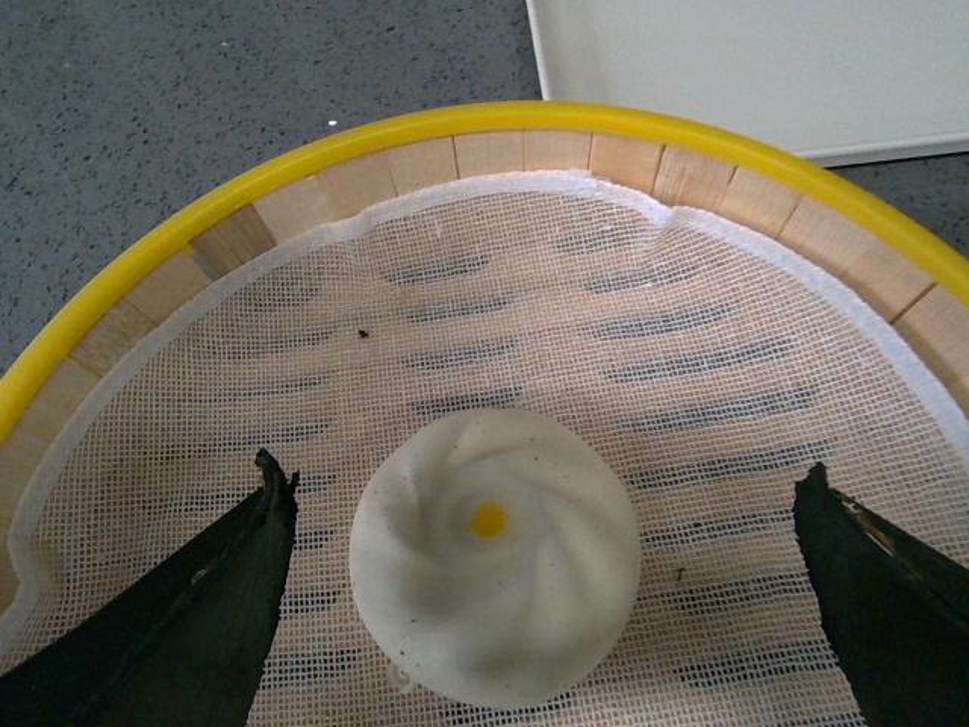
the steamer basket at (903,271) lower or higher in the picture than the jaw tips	higher
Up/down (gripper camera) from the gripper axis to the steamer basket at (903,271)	up
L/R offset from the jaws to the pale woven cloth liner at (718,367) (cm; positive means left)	-5.0
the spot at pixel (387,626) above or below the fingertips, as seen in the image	below
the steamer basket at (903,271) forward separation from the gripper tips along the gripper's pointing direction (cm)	4.1
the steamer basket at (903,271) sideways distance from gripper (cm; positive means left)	-7.9
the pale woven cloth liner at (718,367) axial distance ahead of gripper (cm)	5.3
